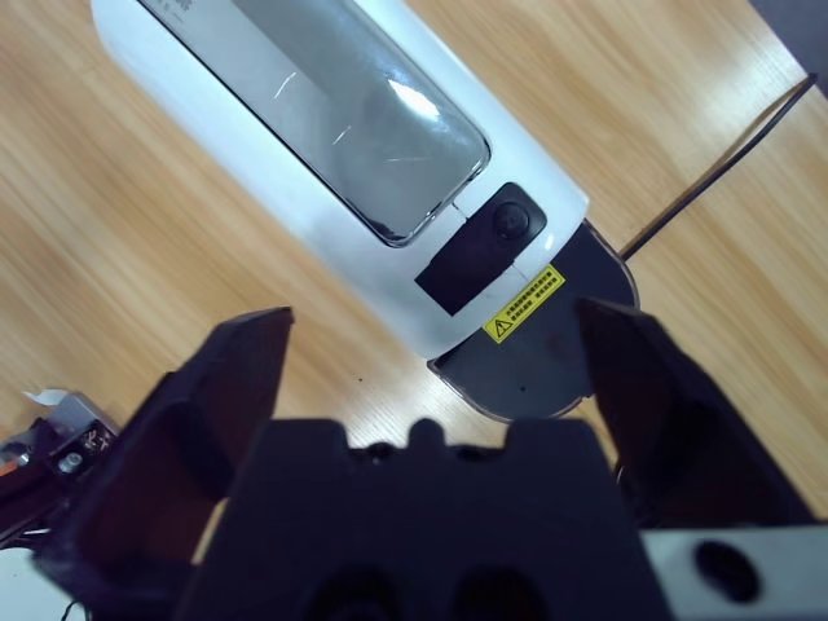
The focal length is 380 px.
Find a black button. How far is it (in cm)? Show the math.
Position in the image: (510, 216)
Edges: (512, 202), (512, 238)
Size in pixels = 238 - 202 = 36 px
Physical size: about 1.2 cm
Depth = focal length * physical size / size in pixels = 380 * 1.2 / 36 = 12.7 cm
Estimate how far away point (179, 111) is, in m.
0.15
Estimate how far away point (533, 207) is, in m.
0.13
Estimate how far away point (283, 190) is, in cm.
14.4
